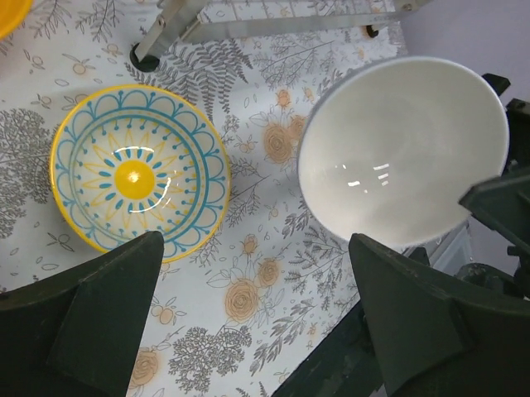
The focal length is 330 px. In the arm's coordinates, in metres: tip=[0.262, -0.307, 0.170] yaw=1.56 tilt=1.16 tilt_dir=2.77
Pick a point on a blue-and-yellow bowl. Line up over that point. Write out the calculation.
Blue-and-yellow bowl: pixel (138, 160)
Going straight down, the gripper lands at: (140, 244)
Offset right in the image ~ -0.010 m
Offset up in the image ~ 0.066 m
Image right, in the arm's axes = (cos(yaw), sin(yaw)) = (cos(1.56), sin(1.56)) = (0.011, 1.000)
Image up, in the arm's axes = (-sin(yaw), cos(yaw)) = (-1.000, 0.011)
Move = offset right * image right + offset up * image up = -0.010 * (0.011, 1.000) + 0.066 * (-1.000, 0.011) = (-0.066, -0.009) m
Target = tip + move = (0.262, -0.307) + (-0.066, -0.009) = (0.196, -0.316) m
Distance to move = sqrt((-0.066)**2 + (-0.009)**2) = 0.067 m
Already lined up (within 0.02 m)? 0.067 >= 0.02, so no
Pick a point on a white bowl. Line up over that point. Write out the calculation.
White bowl: pixel (409, 131)
Going straight down, the gripper lands at: (140, 244)
Offset right in the image ~ 0.102 m
Offset up in the image ~ 0.070 m
Image right, in the arm's axes = (cos(yaw), sin(yaw)) = (cos(1.56), sin(1.56)) = (0.011, 1.000)
Image up, in the arm's axes = (-sin(yaw), cos(yaw)) = (-1.000, 0.011)
Move = offset right * image right + offset up * image up = 0.102 * (0.011, 1.000) + 0.070 * (-1.000, 0.011) = (-0.069, 0.103) m
Target = tip + move = (0.262, -0.307) + (-0.069, 0.103) = (0.193, -0.204) m
Distance to move = sqrt((-0.069)**2 + 0.103**2) = 0.124 m
Already lined up (within 0.02 m)? 0.124 >= 0.02, so no
